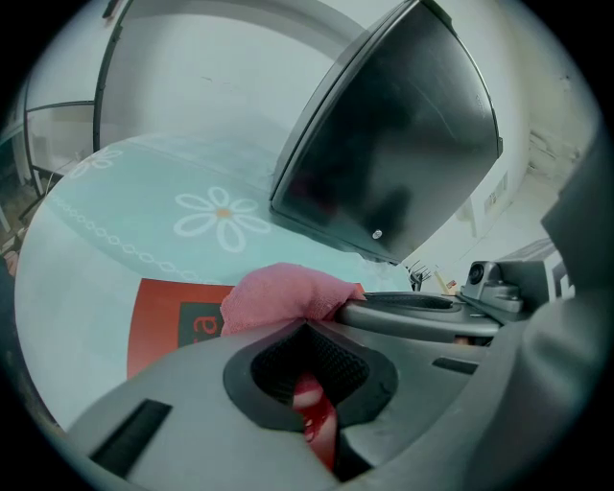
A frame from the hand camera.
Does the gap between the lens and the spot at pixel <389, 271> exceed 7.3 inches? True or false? True.
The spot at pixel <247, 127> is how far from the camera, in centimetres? 54.7 centimetres.
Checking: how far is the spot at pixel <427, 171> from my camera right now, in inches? 7.5 inches.
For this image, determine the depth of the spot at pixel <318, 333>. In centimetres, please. 8.4 centimetres.
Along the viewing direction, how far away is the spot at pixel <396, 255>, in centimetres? 35.0 centimetres.
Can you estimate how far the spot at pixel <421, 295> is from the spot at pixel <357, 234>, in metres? 0.191 metres.
